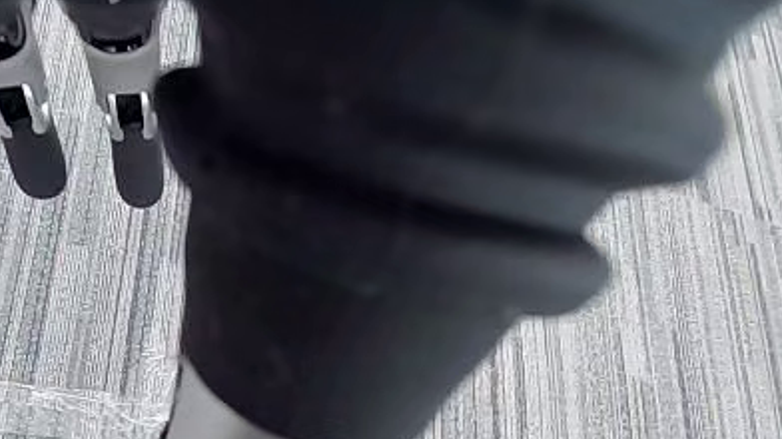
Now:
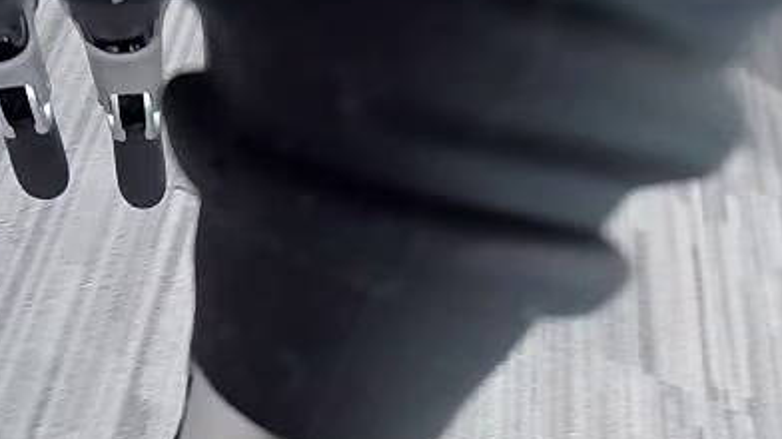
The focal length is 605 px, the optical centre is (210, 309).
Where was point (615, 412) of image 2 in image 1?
[681, 229]
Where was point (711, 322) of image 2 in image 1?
[752, 141]
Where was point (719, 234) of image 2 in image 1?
[751, 60]
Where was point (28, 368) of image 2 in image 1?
hidden
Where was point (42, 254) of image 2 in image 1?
hidden
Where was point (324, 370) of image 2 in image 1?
on the gripper
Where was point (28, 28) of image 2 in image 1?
on the gripper
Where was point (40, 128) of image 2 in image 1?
on the gripper
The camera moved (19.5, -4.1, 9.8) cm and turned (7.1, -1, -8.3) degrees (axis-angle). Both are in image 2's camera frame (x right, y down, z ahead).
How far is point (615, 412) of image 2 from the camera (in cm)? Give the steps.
Match in image 1: (681, 229)
Lens distortion: small
Without the rotation = (681, 229) rotated by (-7.1, 1, 8.3) degrees = (699, 374)
Disparity in x = 699 − 615 = 84 px
Pixels from centre = 699 − 210 = 489 px
Depth = (focal length × move right − pixels from centre × move ahead) ÷ disparity = (605 × 19.5 − 489 × 9.8) ÷ 84 = (11797.5 − 4792.2) ÷ 84 = 7005.3 ÷ 84 = 83.4 cm
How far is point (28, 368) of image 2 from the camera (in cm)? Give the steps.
Match in image 1: hidden, so can't triangulate
Depth by eye ≈ 59.6 cm
